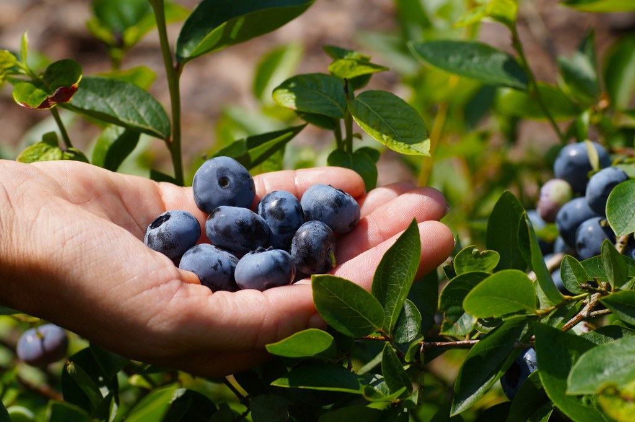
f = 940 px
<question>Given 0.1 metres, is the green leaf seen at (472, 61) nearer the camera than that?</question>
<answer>Nope</answer>
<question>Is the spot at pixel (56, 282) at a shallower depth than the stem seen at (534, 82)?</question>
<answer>Yep</answer>
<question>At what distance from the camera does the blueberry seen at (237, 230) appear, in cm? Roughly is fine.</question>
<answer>25 centimetres</answer>
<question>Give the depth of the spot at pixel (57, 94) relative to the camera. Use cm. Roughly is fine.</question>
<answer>26 centimetres</answer>
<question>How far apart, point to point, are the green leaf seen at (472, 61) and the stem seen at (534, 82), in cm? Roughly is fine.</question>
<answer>2 centimetres</answer>
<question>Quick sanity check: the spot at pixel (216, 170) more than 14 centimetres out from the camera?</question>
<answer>Yep</answer>
